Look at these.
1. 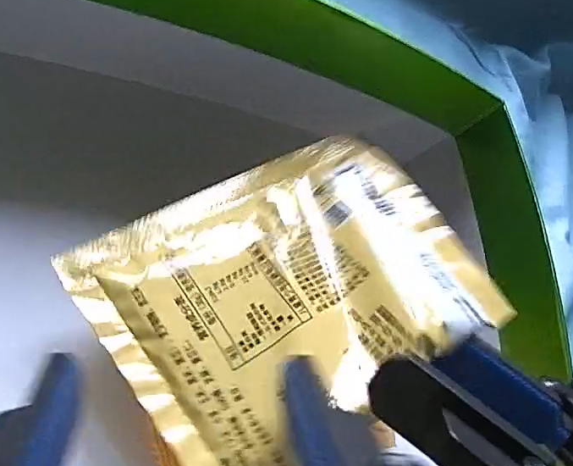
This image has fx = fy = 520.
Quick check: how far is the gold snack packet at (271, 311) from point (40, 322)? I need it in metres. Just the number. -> 0.072
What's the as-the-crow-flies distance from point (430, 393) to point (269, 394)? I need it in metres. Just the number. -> 0.042
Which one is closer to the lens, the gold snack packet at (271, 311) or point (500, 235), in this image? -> gold snack packet at (271, 311)
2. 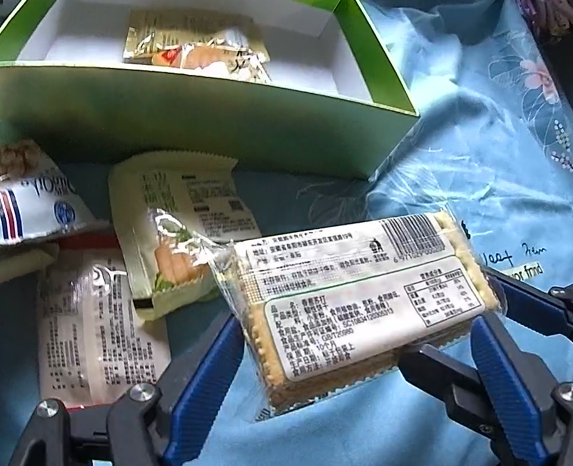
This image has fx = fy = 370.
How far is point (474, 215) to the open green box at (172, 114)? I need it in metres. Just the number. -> 0.267
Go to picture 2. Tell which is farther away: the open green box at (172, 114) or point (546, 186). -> point (546, 186)
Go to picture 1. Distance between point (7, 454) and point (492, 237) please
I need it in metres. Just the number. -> 0.222
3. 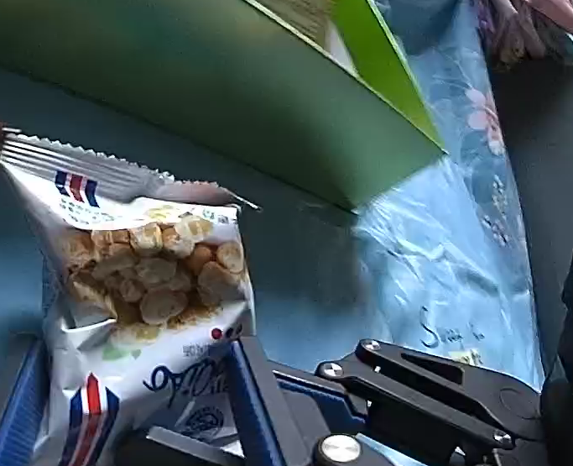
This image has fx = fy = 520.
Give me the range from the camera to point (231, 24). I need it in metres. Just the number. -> 0.170
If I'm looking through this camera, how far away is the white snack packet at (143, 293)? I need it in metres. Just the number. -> 0.111
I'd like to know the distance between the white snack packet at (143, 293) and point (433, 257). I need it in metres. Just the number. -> 0.342
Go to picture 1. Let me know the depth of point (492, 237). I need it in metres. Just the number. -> 0.236
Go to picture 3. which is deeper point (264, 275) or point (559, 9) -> point (559, 9)
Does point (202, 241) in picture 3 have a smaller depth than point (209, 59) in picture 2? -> Yes
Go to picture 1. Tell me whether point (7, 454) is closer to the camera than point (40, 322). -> Yes
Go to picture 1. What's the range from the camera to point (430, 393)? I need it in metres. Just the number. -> 0.118
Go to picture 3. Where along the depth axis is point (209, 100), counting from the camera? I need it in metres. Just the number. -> 0.204
